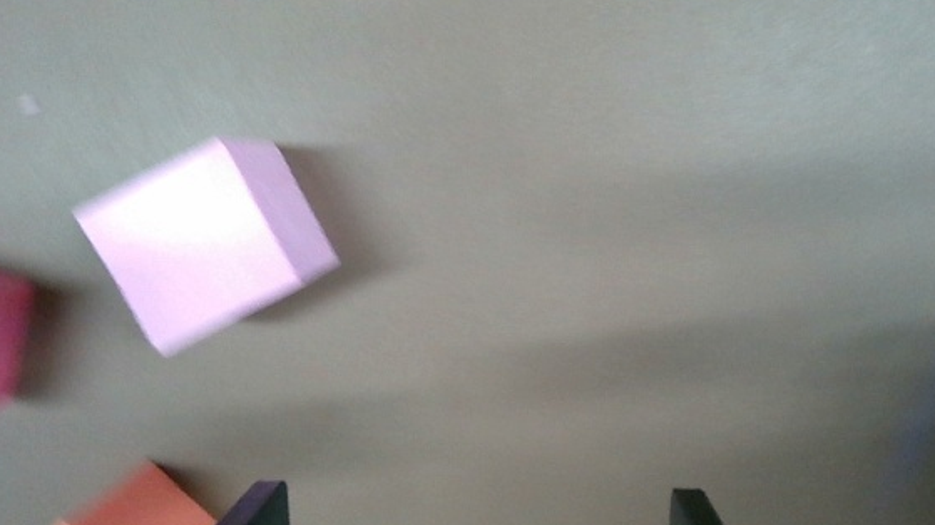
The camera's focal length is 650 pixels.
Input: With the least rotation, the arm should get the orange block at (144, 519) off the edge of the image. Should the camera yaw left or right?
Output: right
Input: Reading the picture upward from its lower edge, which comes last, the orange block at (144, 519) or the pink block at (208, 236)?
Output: the pink block
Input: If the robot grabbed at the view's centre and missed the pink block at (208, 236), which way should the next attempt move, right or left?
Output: left
